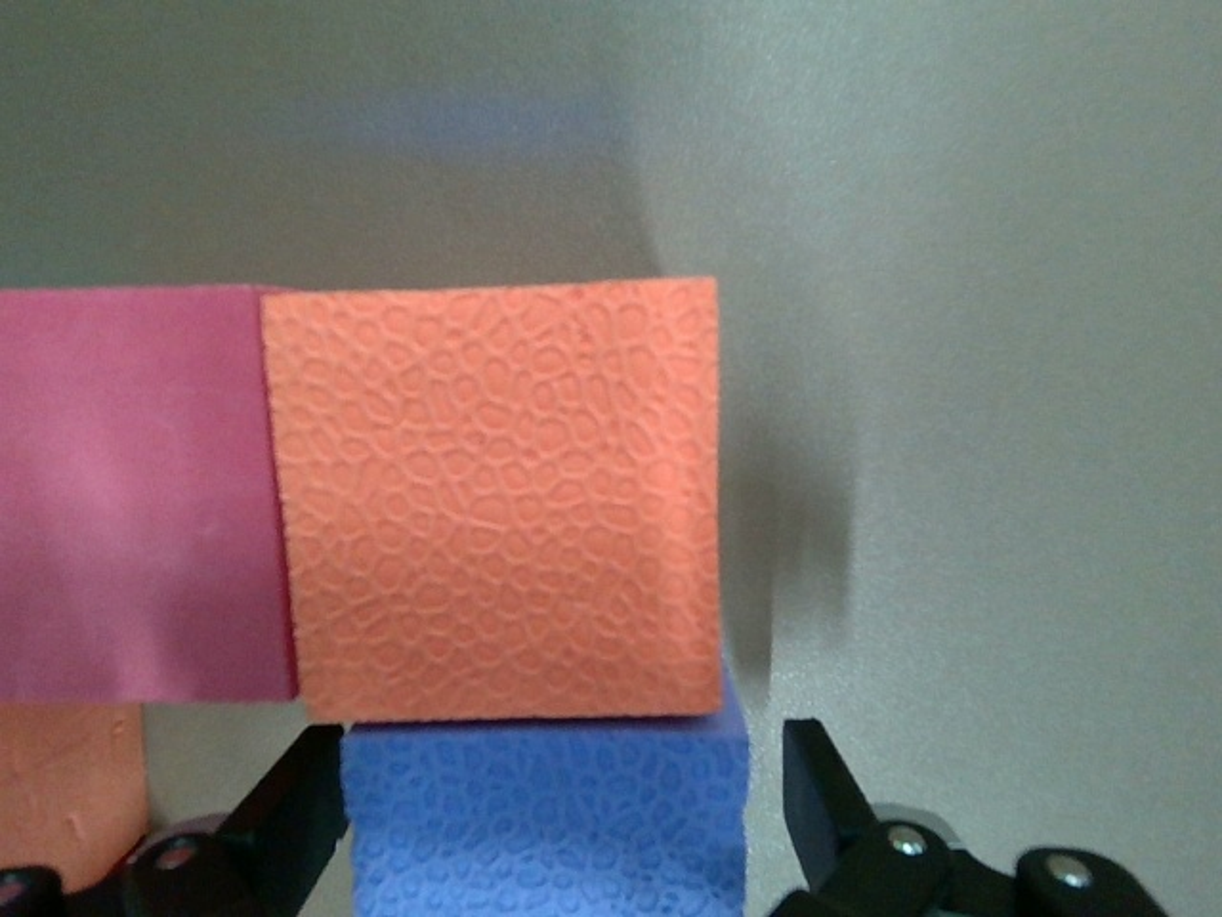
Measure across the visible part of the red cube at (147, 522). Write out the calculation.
True size ~ 5.8 cm
Opposite edges: (147, 289), (147, 700)
Size in the image = 700 - 289 = 411 px
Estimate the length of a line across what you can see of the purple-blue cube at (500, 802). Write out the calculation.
True size ~ 5.8 cm
Opposite edges: (348, 802), (743, 802)
Size in the image = 743 - 348 = 395 px
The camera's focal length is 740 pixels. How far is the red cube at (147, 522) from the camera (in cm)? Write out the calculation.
Depth = focal length * true size / size in the image = 740 * 5.8 / 411 = 10.4 cm
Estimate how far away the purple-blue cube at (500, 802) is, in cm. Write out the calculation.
Depth = focal length * true size / size in the image = 740 * 5.8 / 395 = 10.9 cm
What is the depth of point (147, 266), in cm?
15.6
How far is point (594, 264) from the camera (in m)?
0.16
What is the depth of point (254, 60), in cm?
15.0
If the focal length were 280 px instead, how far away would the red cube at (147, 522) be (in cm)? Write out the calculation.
Depth = focal length * true size / size in the image = 280 * 5.8 / 411 = 4.0 cm
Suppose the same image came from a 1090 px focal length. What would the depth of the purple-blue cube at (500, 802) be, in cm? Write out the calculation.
Depth = focal length * true size / size in the image = 1090 * 5.8 / 395 = 16.0 cm
